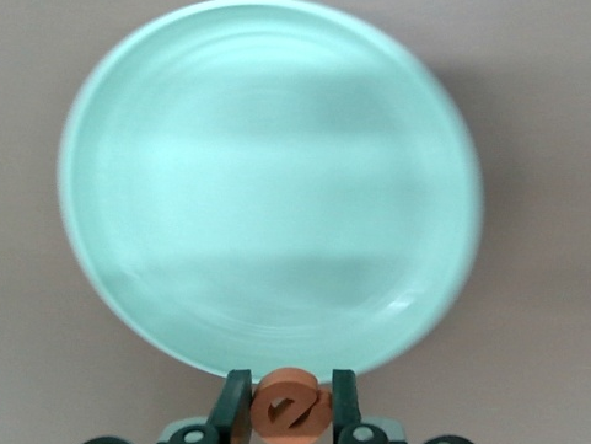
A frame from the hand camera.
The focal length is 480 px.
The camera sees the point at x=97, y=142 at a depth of 233mm.
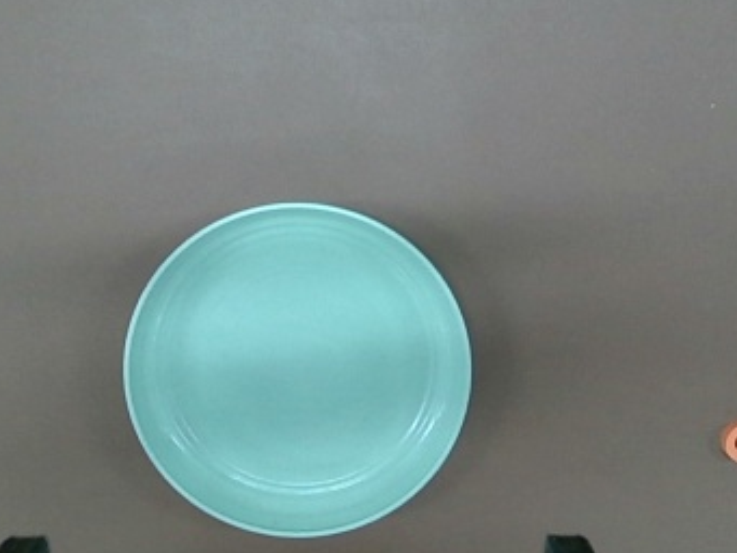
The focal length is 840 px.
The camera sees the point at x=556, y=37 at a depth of 472mm.
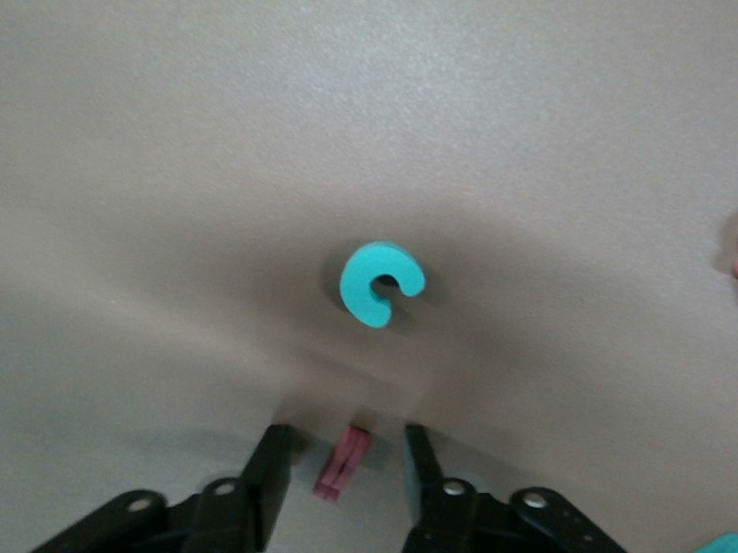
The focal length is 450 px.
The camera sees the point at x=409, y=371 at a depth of 146mm.
